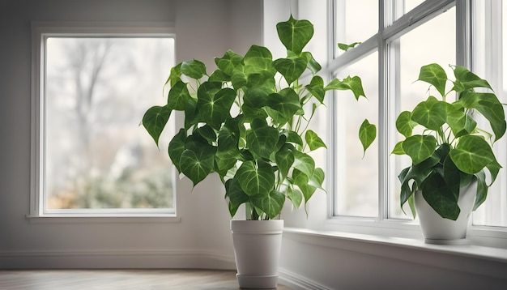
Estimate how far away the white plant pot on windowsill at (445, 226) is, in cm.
202.0
